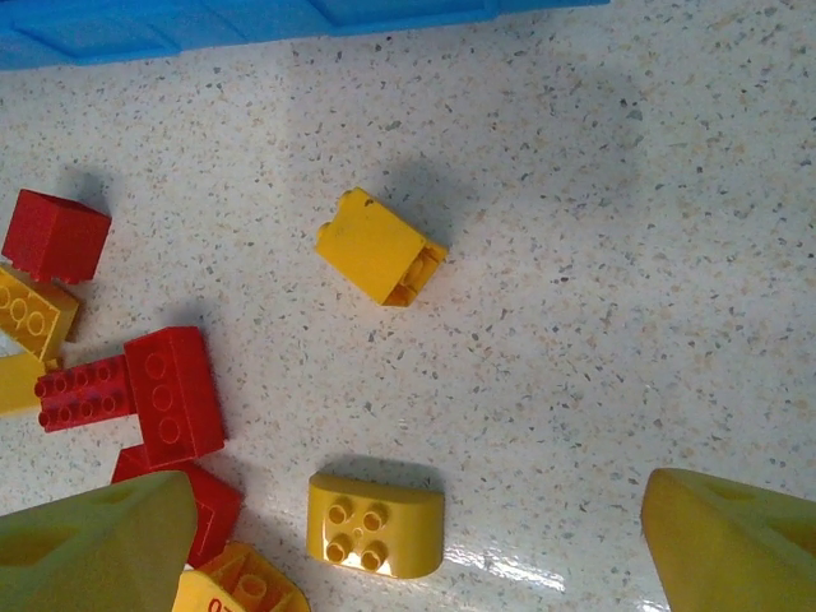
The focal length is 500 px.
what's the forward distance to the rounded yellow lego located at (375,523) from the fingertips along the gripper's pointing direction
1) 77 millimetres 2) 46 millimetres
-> 1)
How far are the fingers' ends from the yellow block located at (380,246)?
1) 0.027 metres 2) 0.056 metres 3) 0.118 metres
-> 3)
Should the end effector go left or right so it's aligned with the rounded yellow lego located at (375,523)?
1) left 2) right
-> 1)
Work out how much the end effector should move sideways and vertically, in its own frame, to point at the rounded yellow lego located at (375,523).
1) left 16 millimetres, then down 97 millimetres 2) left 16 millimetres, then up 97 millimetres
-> 1)
